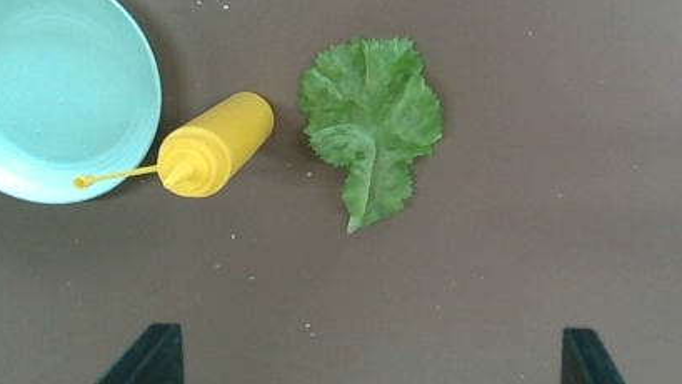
Seen in the photo, is the green lettuce leaf positioned left or right of the plate near (40, 84)?
Answer:
right
Would the green lettuce leaf be too wide for fingers opened to 0.05 m?
Answer:
Yes
